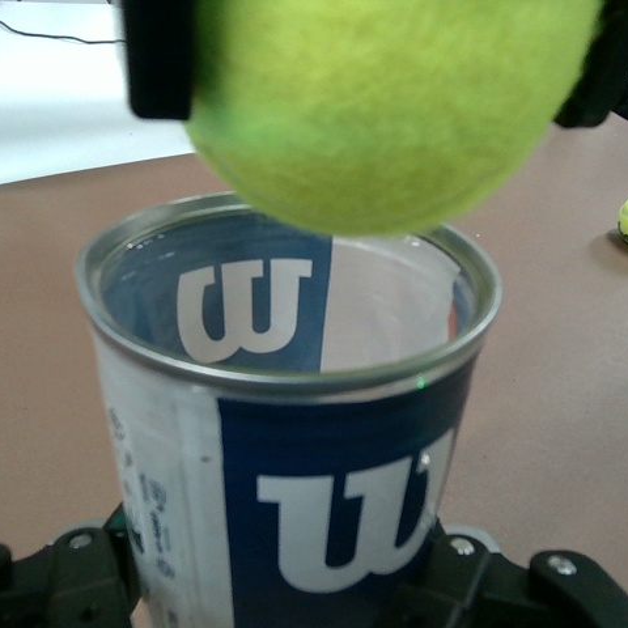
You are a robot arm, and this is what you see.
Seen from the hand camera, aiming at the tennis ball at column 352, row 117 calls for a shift up.
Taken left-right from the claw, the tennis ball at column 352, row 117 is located 0.6 inches right.
